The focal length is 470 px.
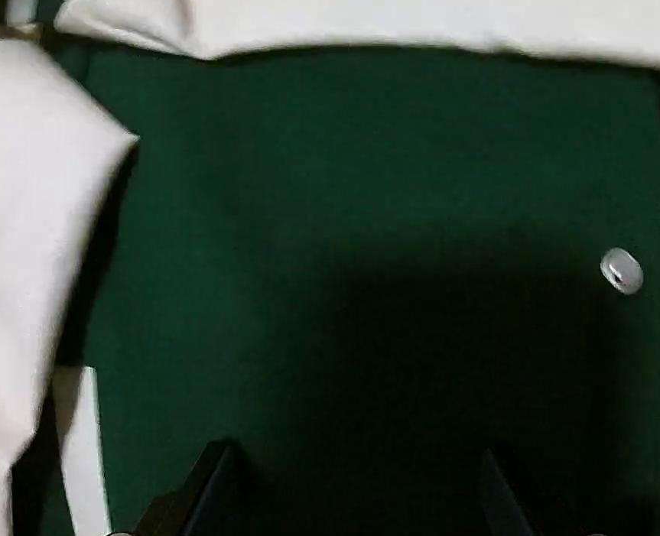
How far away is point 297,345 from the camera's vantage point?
0.358 ft

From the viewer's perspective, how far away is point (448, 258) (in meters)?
0.10

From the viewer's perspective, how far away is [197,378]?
0.375ft

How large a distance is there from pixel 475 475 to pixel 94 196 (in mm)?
122

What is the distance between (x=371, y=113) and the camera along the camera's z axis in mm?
112

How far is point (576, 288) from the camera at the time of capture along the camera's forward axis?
96mm

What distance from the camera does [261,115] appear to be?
11.8cm

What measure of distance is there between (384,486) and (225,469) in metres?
0.04

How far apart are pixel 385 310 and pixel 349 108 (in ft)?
0.17

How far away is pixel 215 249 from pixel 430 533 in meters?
0.09

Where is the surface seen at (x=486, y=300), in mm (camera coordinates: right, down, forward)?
(35, 7, 101)

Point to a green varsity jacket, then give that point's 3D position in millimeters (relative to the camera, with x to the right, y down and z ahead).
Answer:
(399, 239), at (16, -7, 107)

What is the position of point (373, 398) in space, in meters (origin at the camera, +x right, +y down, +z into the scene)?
(0.010, 0.030, 0.104)

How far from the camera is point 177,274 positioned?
11.9 centimetres

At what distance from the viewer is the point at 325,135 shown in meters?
0.11
